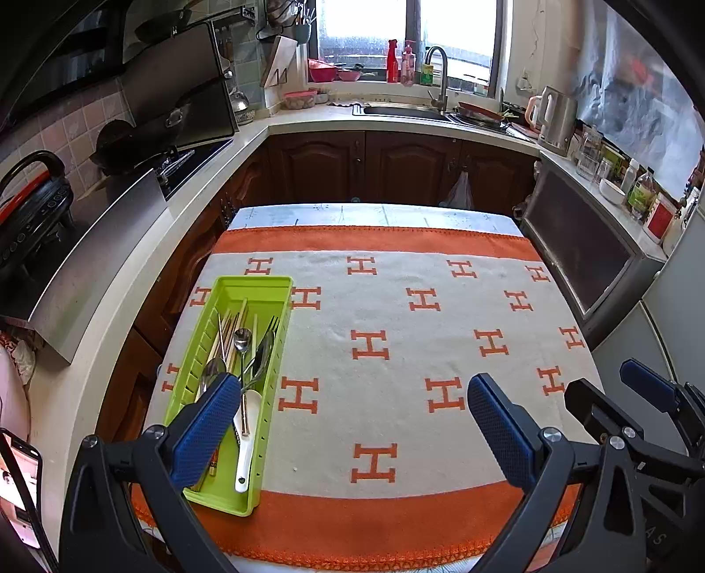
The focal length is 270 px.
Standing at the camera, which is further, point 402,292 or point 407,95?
point 407,95

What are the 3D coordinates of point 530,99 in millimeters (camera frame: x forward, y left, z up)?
(807, -863, 953)

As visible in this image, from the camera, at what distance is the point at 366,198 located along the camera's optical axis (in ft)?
3.379

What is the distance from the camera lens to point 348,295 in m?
0.403

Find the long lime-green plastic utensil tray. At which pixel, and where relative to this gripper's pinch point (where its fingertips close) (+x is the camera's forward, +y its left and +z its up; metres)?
[229,491], offset (0.087, 0.131, -0.174)

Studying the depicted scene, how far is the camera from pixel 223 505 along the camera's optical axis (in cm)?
20.5

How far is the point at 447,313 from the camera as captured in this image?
0.379 metres

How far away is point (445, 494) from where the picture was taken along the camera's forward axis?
0.220 meters

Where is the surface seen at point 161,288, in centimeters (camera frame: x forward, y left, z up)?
(38.2, 32.4, 1.7)

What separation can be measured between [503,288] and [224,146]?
79.5cm

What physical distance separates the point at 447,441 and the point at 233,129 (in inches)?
39.70

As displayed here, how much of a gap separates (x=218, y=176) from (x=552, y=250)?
3.660 feet

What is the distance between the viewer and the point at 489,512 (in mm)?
197

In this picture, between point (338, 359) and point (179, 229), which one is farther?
point (179, 229)

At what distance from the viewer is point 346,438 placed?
26.8 cm

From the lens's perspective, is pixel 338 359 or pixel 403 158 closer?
pixel 338 359

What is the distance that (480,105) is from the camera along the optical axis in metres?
1.099

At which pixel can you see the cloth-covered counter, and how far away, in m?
(396, 318), 0.375 m

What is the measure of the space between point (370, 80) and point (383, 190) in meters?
0.756
